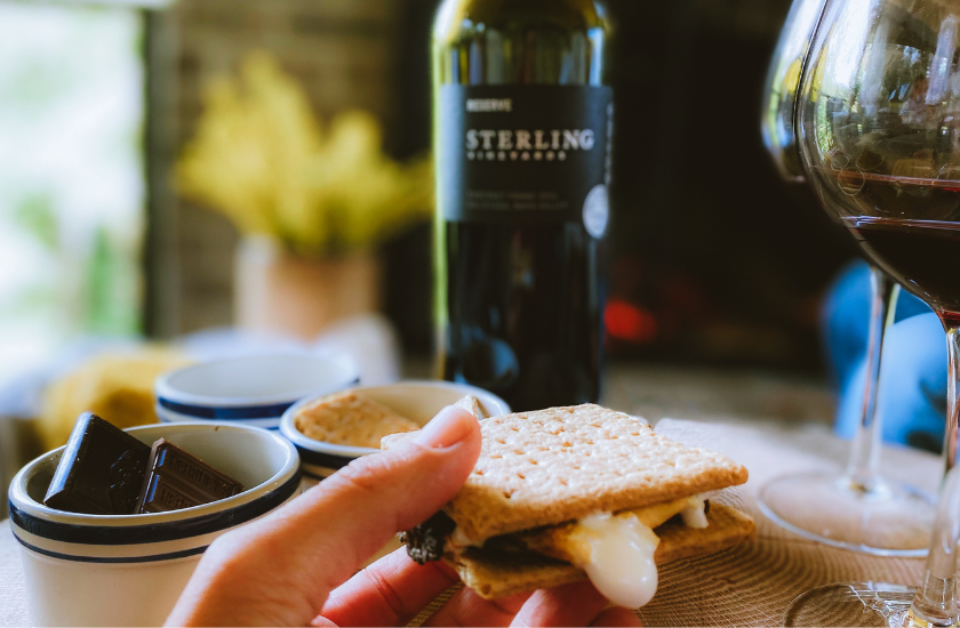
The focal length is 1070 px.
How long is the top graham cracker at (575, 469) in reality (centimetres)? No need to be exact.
9 centimetres
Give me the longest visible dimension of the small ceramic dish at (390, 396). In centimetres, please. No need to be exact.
7 centimetres
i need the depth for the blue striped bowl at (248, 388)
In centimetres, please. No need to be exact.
40 centimetres
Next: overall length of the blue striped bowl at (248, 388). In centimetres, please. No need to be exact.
7 centimetres
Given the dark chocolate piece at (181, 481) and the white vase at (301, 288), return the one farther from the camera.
the white vase
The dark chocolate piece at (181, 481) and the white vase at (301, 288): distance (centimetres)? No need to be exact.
59 centimetres
